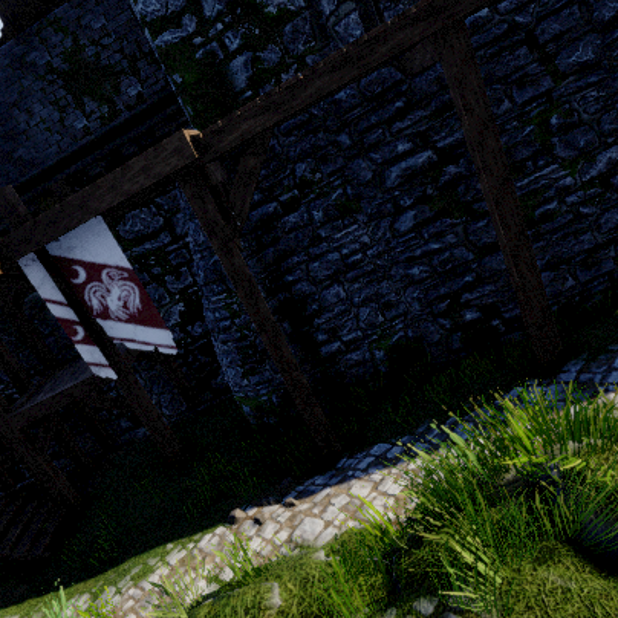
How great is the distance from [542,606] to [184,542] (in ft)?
22.5

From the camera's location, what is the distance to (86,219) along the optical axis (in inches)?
291

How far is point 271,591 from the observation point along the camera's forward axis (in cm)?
417

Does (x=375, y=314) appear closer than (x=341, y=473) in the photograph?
No

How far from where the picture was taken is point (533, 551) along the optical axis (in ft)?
10.2

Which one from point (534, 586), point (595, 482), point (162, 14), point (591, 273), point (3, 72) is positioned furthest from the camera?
point (3, 72)

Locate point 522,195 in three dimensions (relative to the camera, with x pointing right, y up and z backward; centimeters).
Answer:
(377, 199, -979)

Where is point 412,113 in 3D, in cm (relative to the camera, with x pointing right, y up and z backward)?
(176, 344, -959)

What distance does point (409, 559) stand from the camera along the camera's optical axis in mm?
4019

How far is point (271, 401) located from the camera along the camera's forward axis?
401 inches

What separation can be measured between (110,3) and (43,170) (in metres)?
3.95

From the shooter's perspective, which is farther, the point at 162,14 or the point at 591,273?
the point at 591,273

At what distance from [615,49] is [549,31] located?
113 cm

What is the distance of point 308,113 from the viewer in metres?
9.70

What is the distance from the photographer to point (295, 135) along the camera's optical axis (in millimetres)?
9713

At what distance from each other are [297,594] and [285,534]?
3.37m

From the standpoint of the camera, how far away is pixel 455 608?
3142mm

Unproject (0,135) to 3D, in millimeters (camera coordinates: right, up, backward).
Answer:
(-7437, 4145, -11342)

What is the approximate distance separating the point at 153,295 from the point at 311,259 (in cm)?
550

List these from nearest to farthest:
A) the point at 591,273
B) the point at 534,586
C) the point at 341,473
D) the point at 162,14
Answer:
the point at 534,586
the point at 341,473
the point at 162,14
the point at 591,273

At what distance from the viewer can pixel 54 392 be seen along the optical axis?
33.5 feet

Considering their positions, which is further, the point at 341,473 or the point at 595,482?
the point at 341,473

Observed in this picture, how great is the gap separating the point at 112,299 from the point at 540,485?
693 cm
